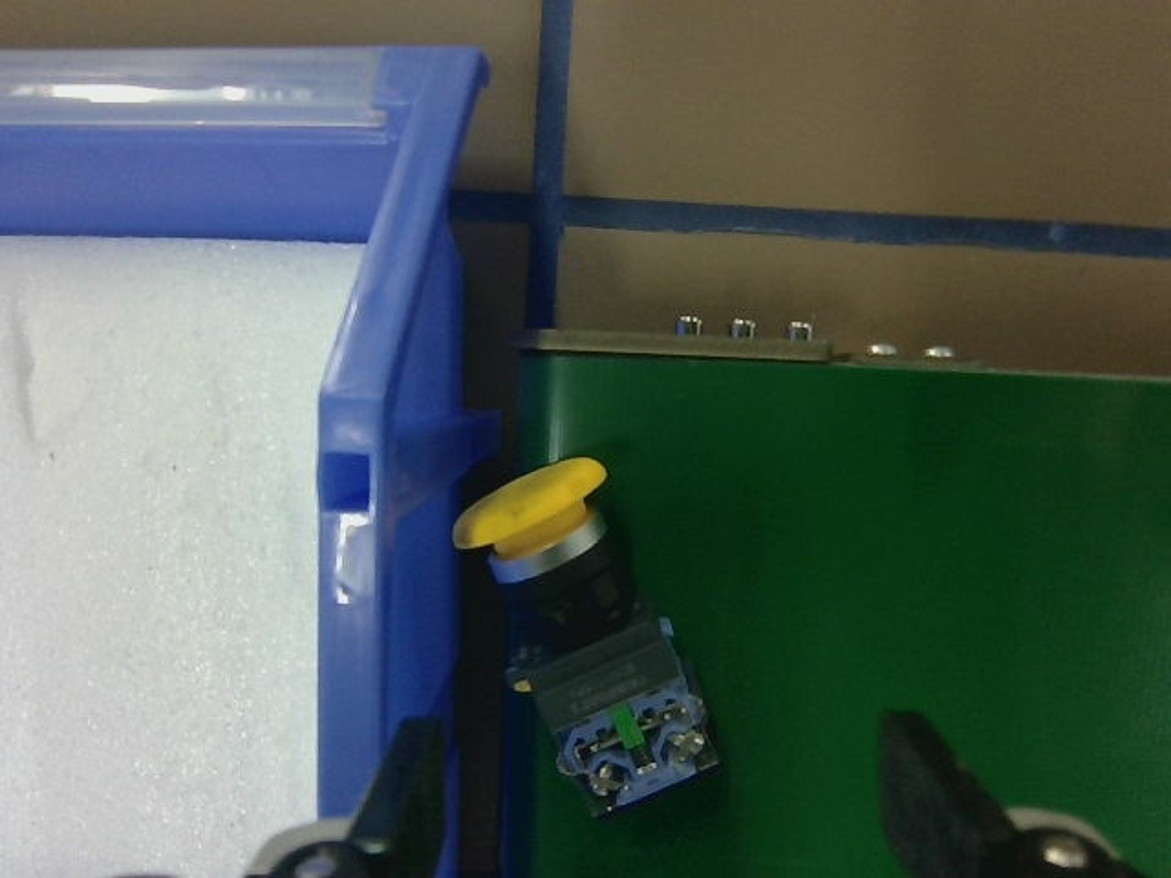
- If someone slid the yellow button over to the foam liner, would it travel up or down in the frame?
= up
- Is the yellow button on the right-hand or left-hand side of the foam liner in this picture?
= right
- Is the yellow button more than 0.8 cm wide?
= yes
